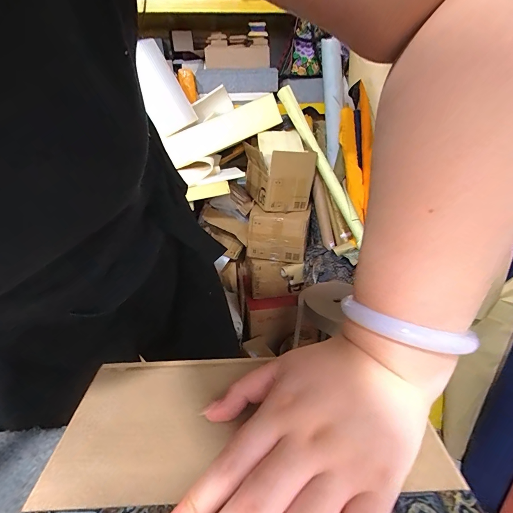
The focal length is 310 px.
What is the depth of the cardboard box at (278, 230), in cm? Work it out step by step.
Edge pixels: (247, 234), (307, 234)
Real size ≈ 26.5 cm
Apparent size = 307 − 247 = 60 px
Depth = focal length × real size / apparent size = 310 × 26.5 / 60 = 136.9 cm
